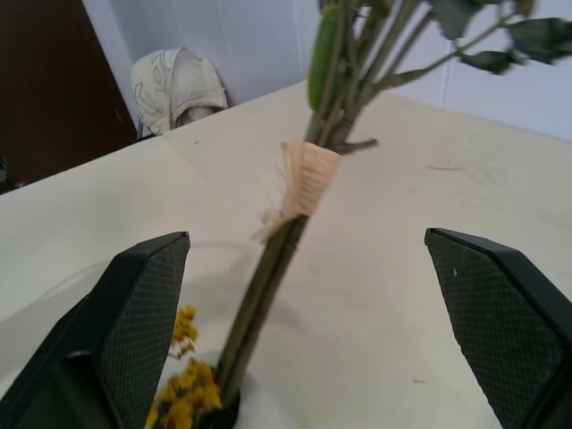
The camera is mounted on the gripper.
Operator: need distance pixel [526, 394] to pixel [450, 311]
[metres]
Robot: approx. 0.027 m
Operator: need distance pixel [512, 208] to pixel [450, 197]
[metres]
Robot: approx. 0.064 m
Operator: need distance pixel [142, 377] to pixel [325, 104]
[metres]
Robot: approx. 0.097 m
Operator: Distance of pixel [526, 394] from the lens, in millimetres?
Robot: approx. 63 mm
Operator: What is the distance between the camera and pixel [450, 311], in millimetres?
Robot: approx. 89 mm
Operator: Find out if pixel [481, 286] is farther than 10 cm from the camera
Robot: no
